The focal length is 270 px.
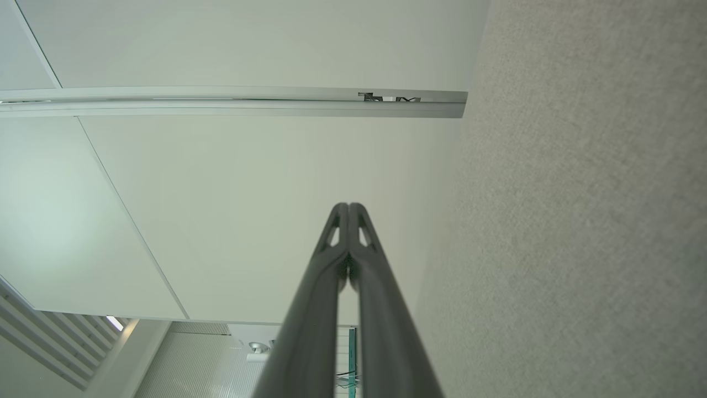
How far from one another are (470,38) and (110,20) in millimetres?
776

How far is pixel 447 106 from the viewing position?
65.1 centimetres

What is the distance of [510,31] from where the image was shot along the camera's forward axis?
24.3 centimetres

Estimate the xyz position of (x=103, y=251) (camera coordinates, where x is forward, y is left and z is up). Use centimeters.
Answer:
(97.4, 93.1, -21.2)

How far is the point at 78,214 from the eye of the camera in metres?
0.875

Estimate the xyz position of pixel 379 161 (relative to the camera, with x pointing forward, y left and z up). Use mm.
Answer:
(738, -73, 93)

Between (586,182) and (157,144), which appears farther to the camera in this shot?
(157,144)

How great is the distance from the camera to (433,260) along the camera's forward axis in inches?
18.06

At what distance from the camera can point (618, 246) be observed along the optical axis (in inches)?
5.32

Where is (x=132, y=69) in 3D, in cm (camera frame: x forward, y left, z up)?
(62.1, 52.0, 29.8)

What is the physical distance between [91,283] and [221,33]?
3.929ft

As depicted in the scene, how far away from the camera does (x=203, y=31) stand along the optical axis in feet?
1.882

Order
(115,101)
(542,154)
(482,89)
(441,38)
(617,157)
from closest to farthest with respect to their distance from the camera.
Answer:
(617,157) → (542,154) → (482,89) → (441,38) → (115,101)

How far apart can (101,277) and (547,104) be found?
1.503m

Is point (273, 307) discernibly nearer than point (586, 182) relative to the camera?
No

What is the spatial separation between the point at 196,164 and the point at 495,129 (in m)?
0.766

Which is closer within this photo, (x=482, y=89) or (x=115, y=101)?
(x=482, y=89)

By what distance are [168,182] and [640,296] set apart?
3.174 feet

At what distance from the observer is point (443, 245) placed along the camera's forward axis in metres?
0.412

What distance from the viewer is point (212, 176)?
2.566ft

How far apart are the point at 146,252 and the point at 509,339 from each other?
1.157 meters

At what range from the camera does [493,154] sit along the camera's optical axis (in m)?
0.265

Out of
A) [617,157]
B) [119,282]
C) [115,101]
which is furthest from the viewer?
[119,282]
